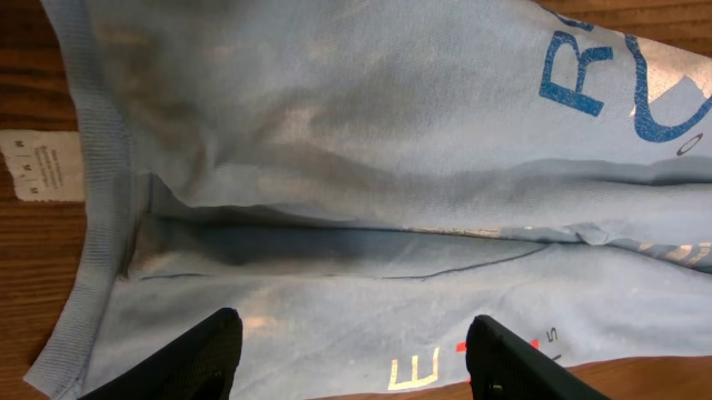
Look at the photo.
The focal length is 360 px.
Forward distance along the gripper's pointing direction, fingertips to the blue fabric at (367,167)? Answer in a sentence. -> The blue fabric at (367,167) is 2.4 inches ahead.
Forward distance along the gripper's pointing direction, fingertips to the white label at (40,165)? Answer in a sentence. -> The white label at (40,165) is 1.9 inches ahead.
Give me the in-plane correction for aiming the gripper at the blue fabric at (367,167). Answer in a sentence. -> Shift 0.2 inches right and 0.9 inches up.
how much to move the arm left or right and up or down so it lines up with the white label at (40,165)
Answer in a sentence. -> The offset is 4.4 inches left and 1.1 inches up.
